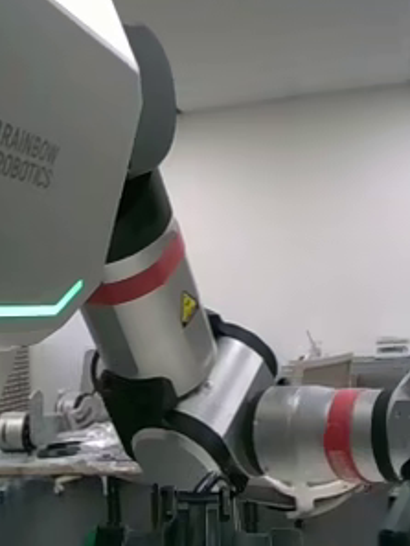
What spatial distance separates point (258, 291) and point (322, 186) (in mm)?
902

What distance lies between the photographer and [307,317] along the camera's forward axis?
517.5 centimetres

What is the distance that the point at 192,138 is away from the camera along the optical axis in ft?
18.73

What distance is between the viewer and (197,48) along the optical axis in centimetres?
451.7

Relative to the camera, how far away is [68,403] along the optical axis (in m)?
3.37

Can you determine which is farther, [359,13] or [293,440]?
[359,13]

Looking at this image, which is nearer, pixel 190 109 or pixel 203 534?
pixel 203 534

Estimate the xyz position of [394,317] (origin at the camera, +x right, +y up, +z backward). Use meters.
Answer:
(1.289, -0.295, -4.972)

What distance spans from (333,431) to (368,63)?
461.5cm

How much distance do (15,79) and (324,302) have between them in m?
5.01

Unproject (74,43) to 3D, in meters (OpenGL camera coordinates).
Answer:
(-0.047, 0.082, -0.253)

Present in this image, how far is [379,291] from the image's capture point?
5.03 m

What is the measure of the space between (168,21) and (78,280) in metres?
4.09

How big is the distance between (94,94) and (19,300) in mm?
83

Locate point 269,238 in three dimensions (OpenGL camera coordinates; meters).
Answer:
(0.476, 0.264, -5.361)

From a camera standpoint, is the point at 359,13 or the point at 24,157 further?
the point at 359,13

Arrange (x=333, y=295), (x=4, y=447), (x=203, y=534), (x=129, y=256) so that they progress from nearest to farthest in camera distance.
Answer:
(x=203, y=534)
(x=129, y=256)
(x=4, y=447)
(x=333, y=295)

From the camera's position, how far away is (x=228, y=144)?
559.4 cm

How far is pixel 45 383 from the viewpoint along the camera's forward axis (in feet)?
17.71

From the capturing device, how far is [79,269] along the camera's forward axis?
0.31m

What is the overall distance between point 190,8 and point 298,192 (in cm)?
181.8

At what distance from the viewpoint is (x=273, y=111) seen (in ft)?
18.09

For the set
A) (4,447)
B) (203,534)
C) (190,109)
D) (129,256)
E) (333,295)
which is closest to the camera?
(203,534)
